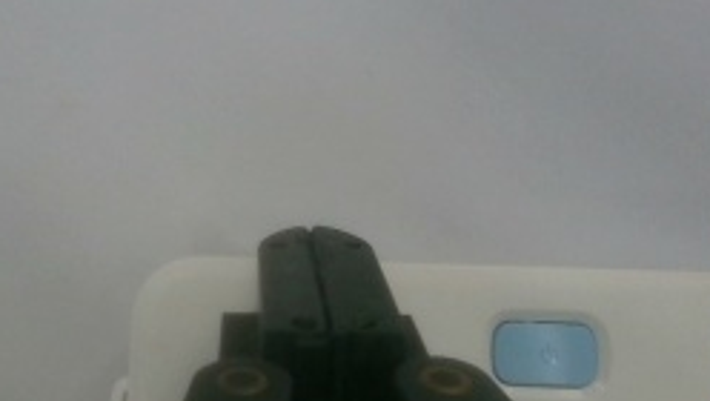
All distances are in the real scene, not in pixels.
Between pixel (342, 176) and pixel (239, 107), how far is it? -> ~30 millimetres.
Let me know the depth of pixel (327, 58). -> ~153 millimetres.
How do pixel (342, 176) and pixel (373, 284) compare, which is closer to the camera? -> Pixel (373, 284).
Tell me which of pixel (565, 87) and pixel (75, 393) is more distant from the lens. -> Pixel (565, 87).
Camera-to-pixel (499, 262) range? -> ~150 millimetres.
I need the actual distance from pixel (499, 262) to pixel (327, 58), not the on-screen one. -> ~63 millimetres.
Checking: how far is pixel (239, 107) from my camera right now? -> ~149 millimetres.
